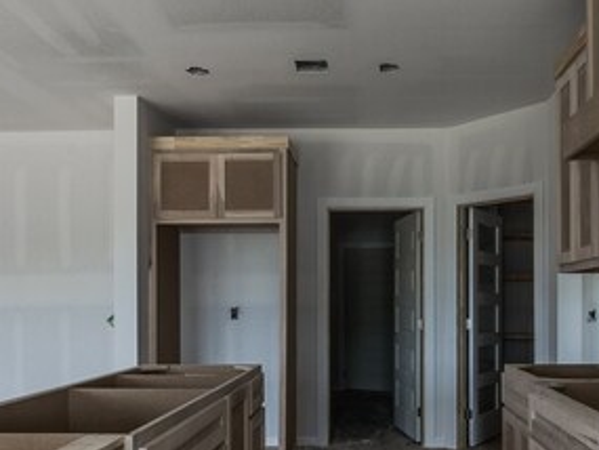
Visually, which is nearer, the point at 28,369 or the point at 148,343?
the point at 148,343

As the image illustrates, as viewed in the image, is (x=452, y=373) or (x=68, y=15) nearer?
(x=68, y=15)

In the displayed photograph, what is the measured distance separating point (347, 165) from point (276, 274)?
1.09 metres

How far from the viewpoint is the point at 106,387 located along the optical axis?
2665mm

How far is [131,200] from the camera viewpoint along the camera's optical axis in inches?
179

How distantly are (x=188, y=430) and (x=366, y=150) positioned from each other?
377cm

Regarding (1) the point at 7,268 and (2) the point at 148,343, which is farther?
(1) the point at 7,268

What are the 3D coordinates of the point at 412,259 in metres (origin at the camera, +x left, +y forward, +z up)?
(-0.98, 5.34, -0.32)

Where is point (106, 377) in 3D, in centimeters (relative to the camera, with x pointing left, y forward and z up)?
(86, 284, -70)

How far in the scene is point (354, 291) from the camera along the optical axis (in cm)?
890

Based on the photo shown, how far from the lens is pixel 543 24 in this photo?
332cm

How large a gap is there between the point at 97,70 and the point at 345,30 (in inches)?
64.6

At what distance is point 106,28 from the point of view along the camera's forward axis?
356 cm

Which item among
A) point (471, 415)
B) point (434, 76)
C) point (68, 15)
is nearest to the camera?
point (68, 15)

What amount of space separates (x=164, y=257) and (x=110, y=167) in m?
1.23

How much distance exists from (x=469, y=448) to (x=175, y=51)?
3580 mm

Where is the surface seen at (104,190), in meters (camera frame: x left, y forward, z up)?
(1.64, 5.67, 0.25)

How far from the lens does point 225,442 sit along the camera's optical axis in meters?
2.42

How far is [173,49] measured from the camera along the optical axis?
12.5 feet

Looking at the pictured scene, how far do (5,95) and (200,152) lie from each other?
4.49ft

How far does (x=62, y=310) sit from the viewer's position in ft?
18.5

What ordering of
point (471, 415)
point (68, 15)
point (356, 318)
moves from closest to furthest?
1. point (68, 15)
2. point (471, 415)
3. point (356, 318)

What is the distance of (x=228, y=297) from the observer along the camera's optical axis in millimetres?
5344
